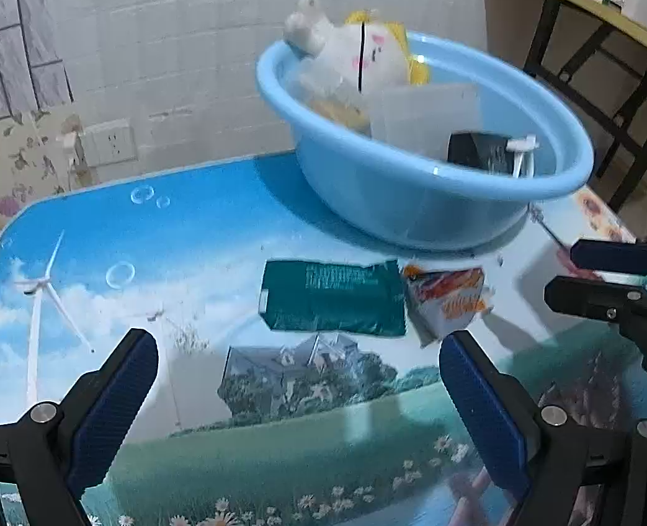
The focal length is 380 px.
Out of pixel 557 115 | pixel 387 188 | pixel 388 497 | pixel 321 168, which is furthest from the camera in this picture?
pixel 557 115

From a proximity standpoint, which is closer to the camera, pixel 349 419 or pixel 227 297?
pixel 349 419

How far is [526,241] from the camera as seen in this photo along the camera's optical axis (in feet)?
0.929

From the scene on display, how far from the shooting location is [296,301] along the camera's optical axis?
0.221 m

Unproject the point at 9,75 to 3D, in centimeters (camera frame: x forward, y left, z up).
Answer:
(46.0, 57.9, 33.4)

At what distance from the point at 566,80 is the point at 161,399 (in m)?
0.959

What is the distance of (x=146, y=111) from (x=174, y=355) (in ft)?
2.075

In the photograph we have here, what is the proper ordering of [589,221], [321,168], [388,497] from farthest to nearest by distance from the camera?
[589,221] > [321,168] > [388,497]

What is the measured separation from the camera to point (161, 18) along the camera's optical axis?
0.521m

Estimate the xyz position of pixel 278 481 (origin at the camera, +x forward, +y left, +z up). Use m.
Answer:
(0.160, 0.020, -0.105)

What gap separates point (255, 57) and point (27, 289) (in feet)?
2.022

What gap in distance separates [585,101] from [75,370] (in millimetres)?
962

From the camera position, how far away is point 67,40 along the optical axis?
472 millimetres

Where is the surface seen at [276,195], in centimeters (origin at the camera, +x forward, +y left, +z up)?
(28.8, 3.6, 5.2)

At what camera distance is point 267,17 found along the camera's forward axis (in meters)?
0.594

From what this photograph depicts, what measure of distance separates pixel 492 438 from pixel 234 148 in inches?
32.25

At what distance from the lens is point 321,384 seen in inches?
7.70

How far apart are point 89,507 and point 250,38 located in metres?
0.728

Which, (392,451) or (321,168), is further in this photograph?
(321,168)

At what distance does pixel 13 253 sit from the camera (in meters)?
0.223

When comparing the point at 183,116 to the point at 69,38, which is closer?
the point at 69,38

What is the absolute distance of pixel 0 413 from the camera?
15.0cm

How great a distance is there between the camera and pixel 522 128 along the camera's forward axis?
0.964ft
